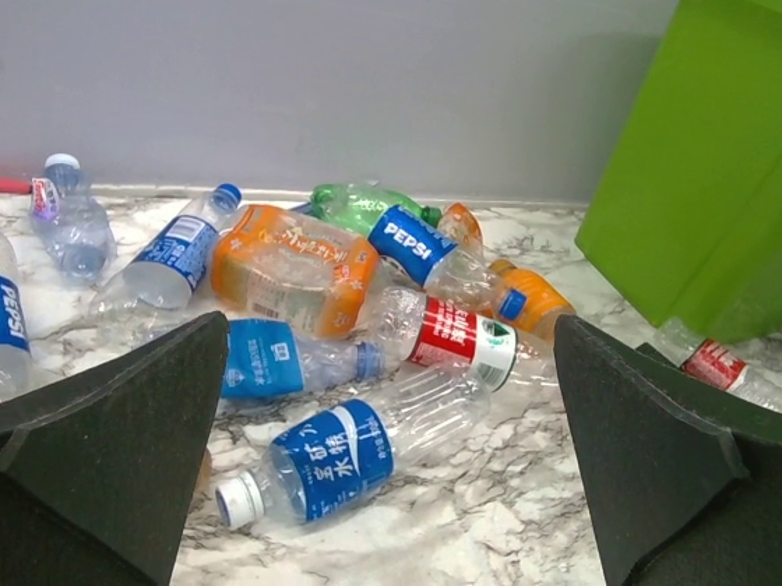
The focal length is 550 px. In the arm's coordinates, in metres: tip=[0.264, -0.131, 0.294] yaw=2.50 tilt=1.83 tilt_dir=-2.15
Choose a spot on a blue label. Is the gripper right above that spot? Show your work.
Blue label: at (341, 449)
Spot straight below the gripper: below the picture
Offset right in the picture ≈ 0.012 m
Offset up in the picture ≈ 0.119 m
Picture right, in the arm's axes = (cos(yaw), sin(yaw)) = (cos(2.50), sin(2.50)) = (-0.801, 0.598)
Picture up, in the arm's axes = (-sin(yaw), cos(yaw)) = (-0.598, -0.801)
Move = offset right × picture right + offset up × picture up = 0.012 × (-0.801, 0.598) + 0.119 × (-0.598, -0.801) = (-0.081, -0.088) m
Target = tip + move = (0.264, -0.131) + (-0.081, -0.088) = (0.183, -0.219) m
Length of the move = √((-0.081)² + (-0.088)²) = 0.120 m
Lined up (within 0.02 m)? 0.120 ≥ 0.02, so no
